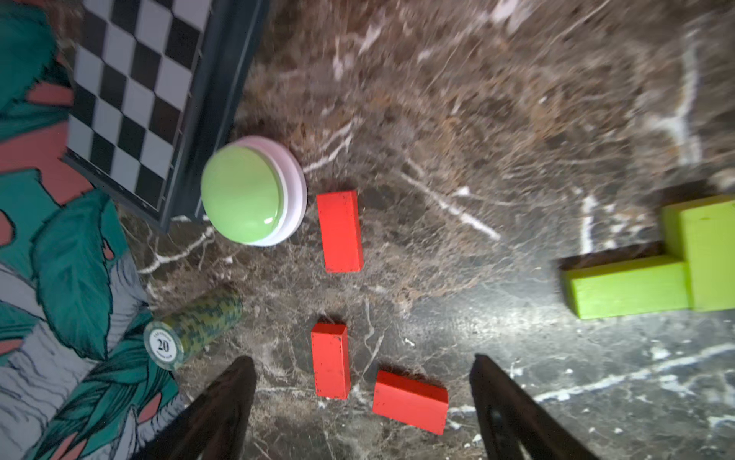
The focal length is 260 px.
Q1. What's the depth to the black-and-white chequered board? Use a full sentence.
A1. Looking through the camera, the black-and-white chequered board is about 202 mm away.

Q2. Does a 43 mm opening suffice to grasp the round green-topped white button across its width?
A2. no

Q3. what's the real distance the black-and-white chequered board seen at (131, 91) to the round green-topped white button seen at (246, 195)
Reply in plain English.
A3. Straight-line distance, the black-and-white chequered board to the round green-topped white button: 122 mm.

